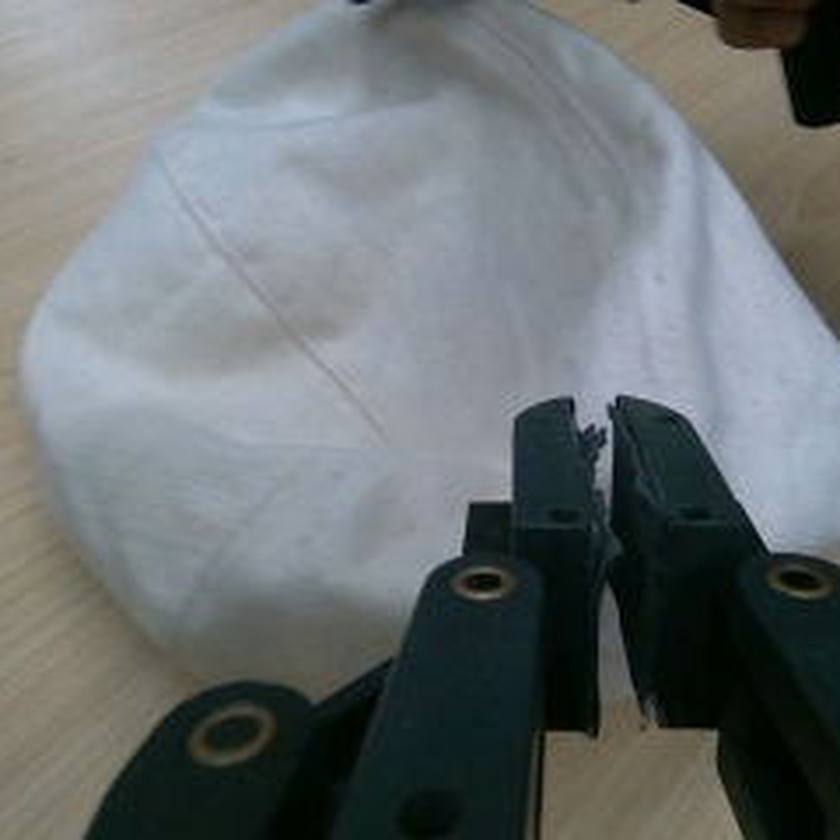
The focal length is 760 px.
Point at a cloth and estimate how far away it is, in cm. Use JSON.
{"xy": [428, 236], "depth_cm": 19.8}
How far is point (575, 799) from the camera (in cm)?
15.3
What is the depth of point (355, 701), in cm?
6.8
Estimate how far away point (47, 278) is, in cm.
22.9
